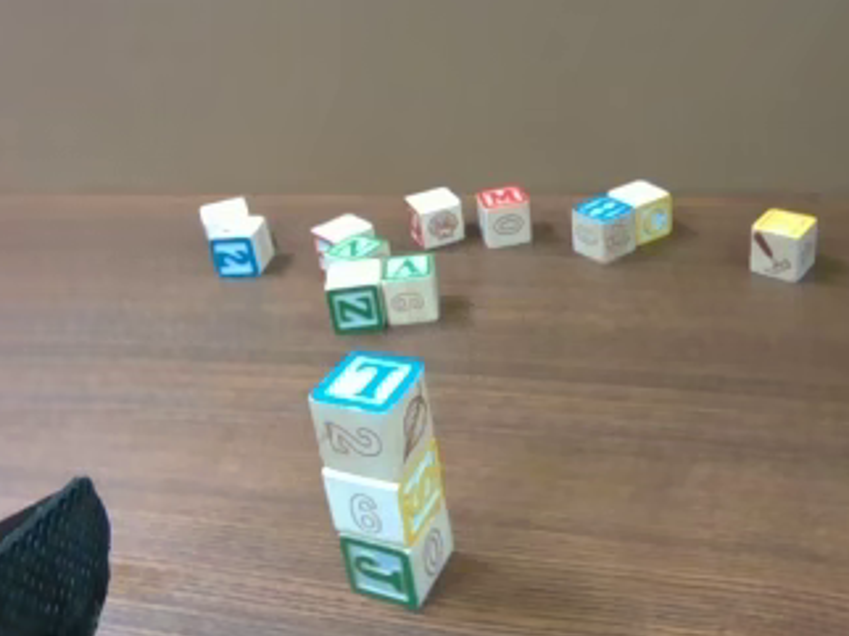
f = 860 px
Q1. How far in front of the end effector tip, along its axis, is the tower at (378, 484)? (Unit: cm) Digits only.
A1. 15.4

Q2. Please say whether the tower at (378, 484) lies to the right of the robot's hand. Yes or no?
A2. No

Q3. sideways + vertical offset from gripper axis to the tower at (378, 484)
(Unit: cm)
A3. left by 4.9 / down by 12.9

